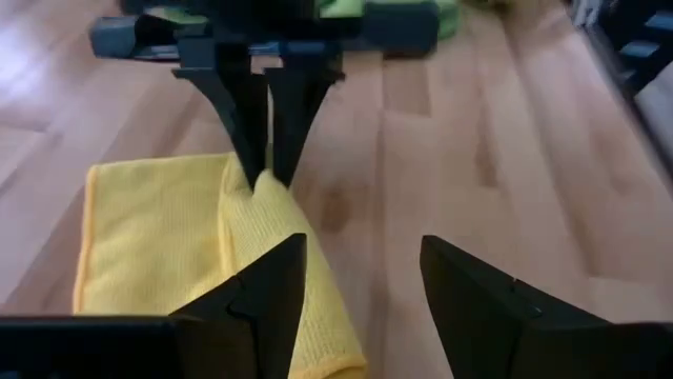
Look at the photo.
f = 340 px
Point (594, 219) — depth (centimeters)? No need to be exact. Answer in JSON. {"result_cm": 22}
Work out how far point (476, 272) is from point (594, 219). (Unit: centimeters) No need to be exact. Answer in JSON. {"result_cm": 20}
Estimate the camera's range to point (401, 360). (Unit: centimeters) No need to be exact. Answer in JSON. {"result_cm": 16}
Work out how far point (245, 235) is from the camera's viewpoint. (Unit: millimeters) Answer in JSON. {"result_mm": 178}
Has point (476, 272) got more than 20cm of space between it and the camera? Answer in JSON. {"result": false}
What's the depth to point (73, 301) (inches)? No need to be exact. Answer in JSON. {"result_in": 6}
